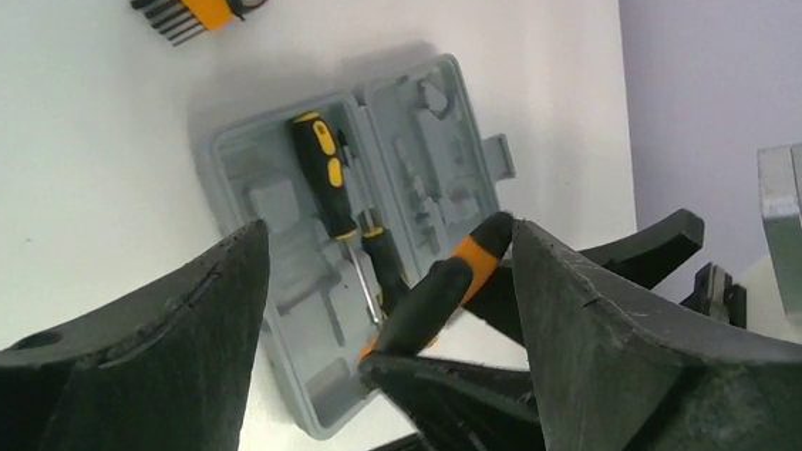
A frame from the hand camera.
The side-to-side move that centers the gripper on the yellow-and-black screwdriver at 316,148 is 4.8 centimeters left.
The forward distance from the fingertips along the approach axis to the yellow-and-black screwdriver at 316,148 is 15.2 centimeters.
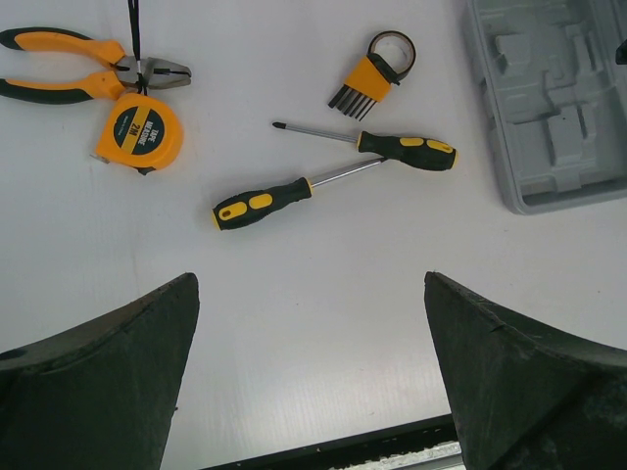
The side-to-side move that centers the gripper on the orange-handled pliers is 12.4 centimeters left.
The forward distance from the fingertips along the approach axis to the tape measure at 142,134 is 17.6 centimeters.
